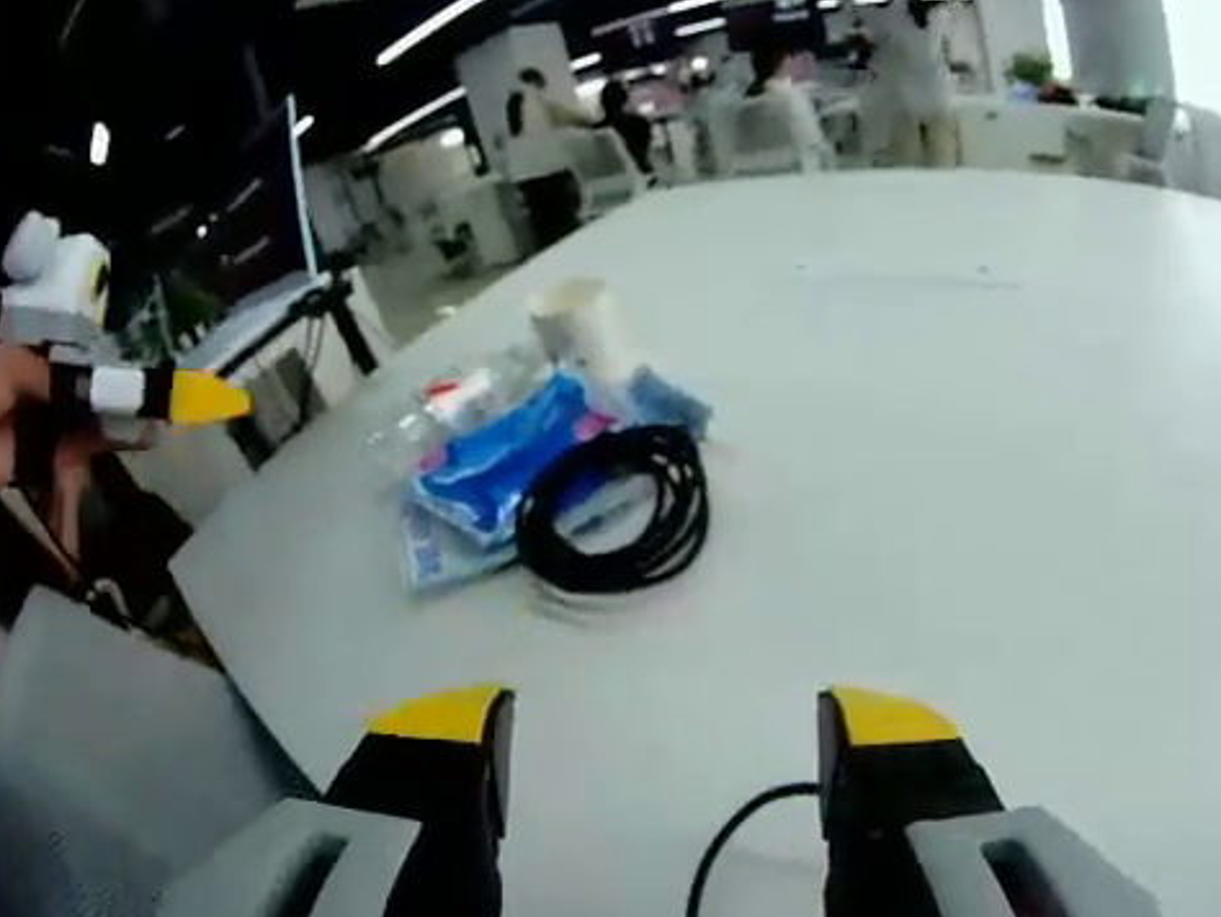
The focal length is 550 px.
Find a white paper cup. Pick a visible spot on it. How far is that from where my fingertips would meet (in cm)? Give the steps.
Where the fingertips would meet: pixel (697, 655), depth ≈ 12.8 cm
White paper cup: pixel (578, 320), depth ≈ 38.5 cm
Forward = object depth − fingertip depth = 38.5 − 12.8 = 25.7 cm
Right of the fingertips ≈ -6.5 cm
Down from the fingertips ≈ -13.7 cm
Straight-line distance = √(forward² + right² + down²) = √(25.7² + (-6.5)² + (-13.7)²) = 29.8 cm
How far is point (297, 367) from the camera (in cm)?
168.2
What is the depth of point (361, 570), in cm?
32.9
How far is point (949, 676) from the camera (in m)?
0.179
